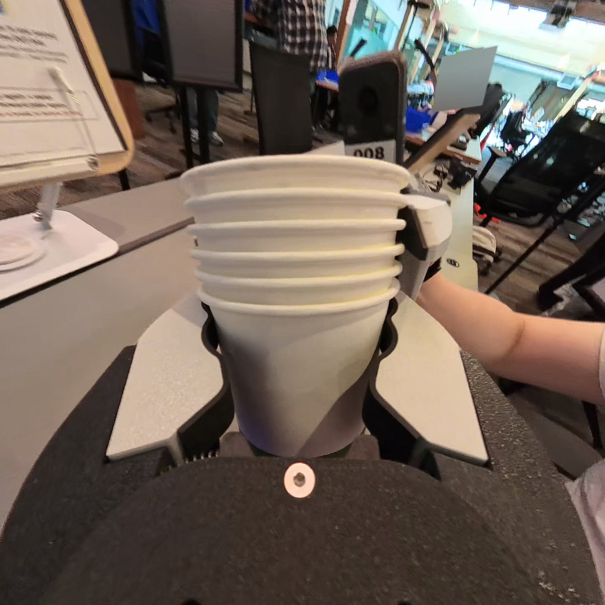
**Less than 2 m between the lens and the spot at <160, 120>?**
no

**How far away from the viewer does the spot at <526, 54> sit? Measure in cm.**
448.3 cm

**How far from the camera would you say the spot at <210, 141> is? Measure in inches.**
114.9 in

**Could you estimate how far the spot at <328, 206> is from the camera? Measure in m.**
0.072 m

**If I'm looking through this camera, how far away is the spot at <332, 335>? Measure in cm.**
8.7 cm

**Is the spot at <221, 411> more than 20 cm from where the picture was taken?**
no

